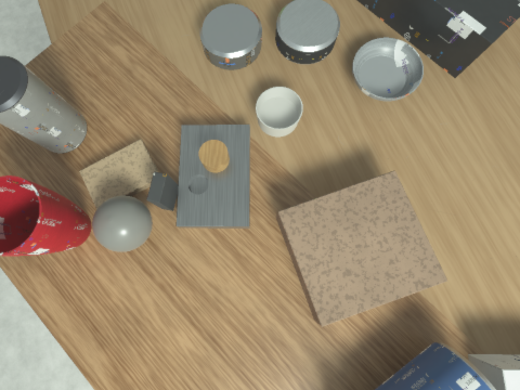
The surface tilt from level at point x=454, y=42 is 90°.
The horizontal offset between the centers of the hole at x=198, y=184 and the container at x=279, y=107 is 5.6 inches.
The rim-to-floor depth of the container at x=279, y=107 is 0.8 inches.
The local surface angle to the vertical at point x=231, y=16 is 90°.
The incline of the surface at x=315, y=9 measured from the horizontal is 0°.
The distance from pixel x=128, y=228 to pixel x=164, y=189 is 2.3 inches.
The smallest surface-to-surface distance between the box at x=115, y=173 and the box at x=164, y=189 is 0.4 inches.
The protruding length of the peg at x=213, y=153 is 0.9 inches.
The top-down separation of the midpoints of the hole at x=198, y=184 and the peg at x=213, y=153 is 1.5 inches.
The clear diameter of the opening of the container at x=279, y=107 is 2.3 inches.
